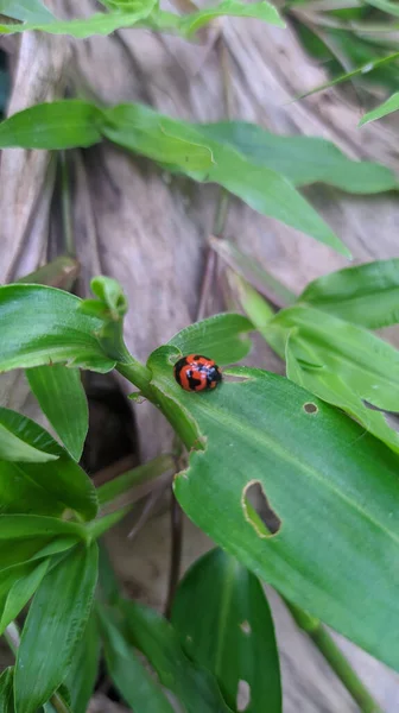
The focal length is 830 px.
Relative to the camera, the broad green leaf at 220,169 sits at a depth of 127 millimeters.
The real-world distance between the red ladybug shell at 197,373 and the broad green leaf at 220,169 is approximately 41 millimeters.
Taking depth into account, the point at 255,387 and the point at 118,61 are 70 millimeters apart.
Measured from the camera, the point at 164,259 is 134 millimeters away.
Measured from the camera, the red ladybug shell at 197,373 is 100 millimeters away.
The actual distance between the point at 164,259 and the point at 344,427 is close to 50 millimeters.
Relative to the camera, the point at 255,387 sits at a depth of 99 millimeters.
